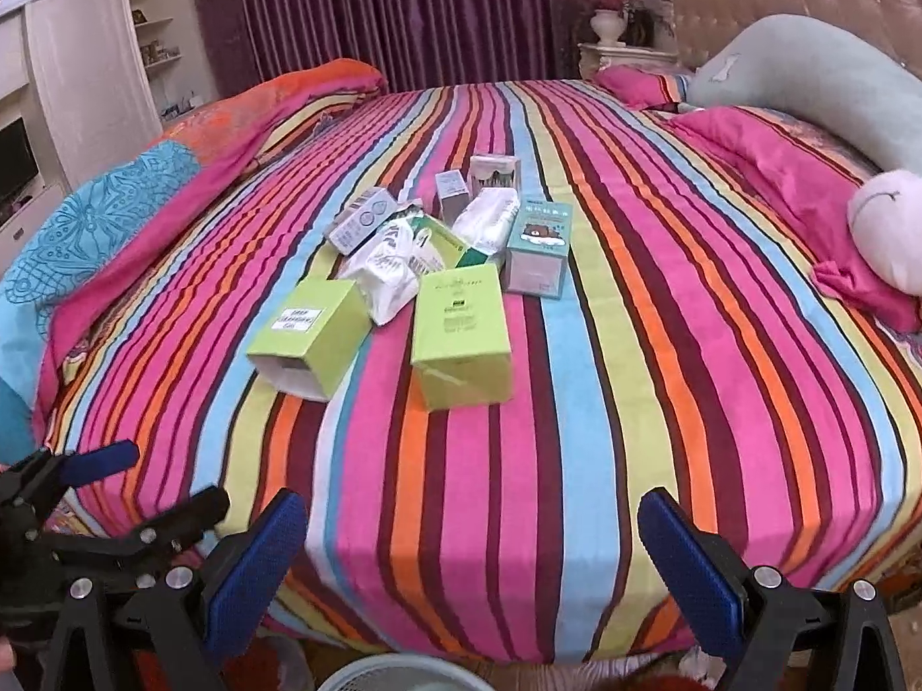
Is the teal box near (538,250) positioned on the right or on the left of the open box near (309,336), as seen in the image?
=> right
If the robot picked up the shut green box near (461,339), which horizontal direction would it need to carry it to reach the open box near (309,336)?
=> left
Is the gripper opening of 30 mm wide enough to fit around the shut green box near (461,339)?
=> No.
